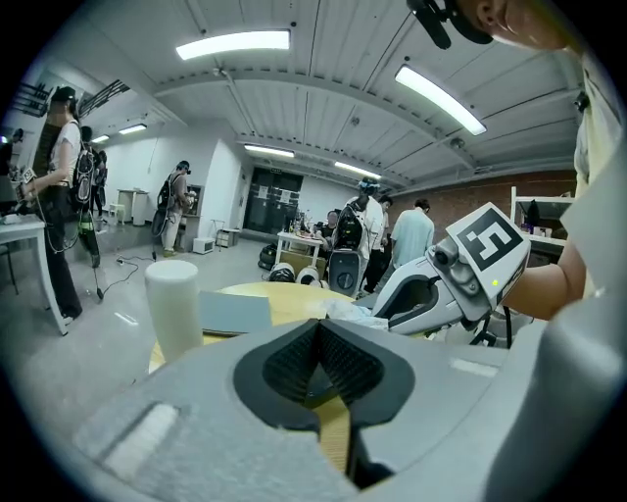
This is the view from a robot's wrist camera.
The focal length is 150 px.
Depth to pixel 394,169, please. Around 135.6 in.
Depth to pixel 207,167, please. Around 96.4 in.
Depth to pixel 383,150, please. Around 110.1 in.
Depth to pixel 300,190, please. Around 174.1 in.
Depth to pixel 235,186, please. Around 150.4 in.
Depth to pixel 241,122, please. Around 98.3 in.
